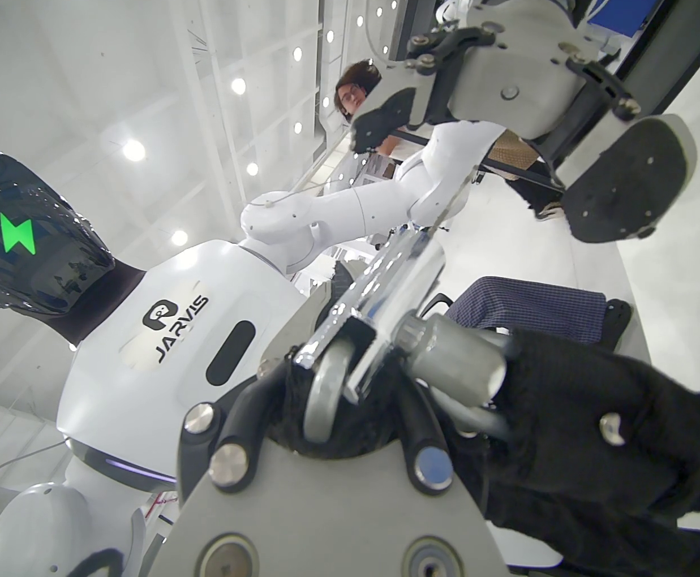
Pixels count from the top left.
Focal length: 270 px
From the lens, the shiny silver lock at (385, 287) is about eighty-nine millimetres away.
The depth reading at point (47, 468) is two thousand seven hundred thirty-nine millimetres.
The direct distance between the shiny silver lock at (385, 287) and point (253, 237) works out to three hundred eighty-nine millimetres.
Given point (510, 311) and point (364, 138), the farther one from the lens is point (510, 311).
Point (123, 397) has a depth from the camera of two hundred twenty-four millimetres.
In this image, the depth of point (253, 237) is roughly four hundred twenty-nine millimetres.
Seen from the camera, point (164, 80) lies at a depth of three thousand one hundred fifty-six millimetres.
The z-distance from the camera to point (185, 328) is two hundred fifty-one millimetres.
